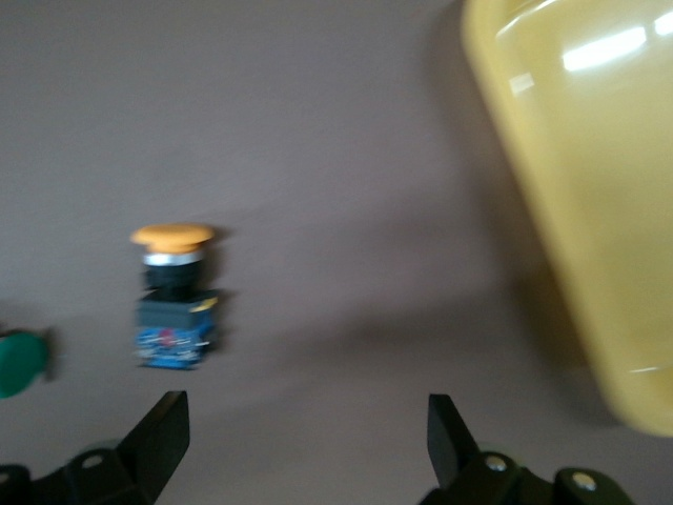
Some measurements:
(1) If you counted objects on each side of the photo's vertical midline, which side's count, right or left, would leave out the yellow button @ (171, 237)? Return JSON.
Solution: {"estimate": "right"}
(2) Is pulling the green cap @ (22, 349) to the left in the photo a way to move it away from the yellow button @ (171, 237)? Return JSON.
Solution: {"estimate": "yes"}
